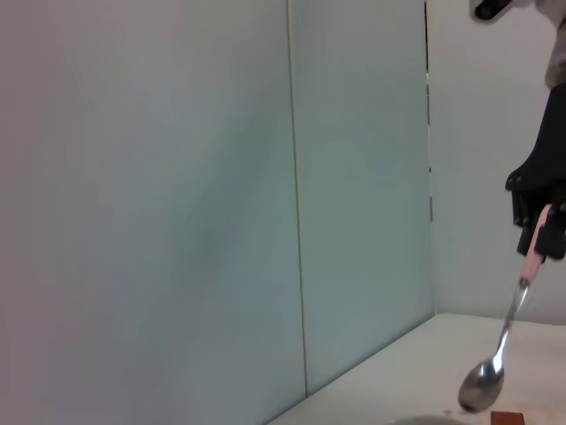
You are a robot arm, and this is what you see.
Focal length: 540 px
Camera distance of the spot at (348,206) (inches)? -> 26.8
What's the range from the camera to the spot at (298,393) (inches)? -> 24.0
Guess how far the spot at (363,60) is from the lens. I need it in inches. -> 27.1
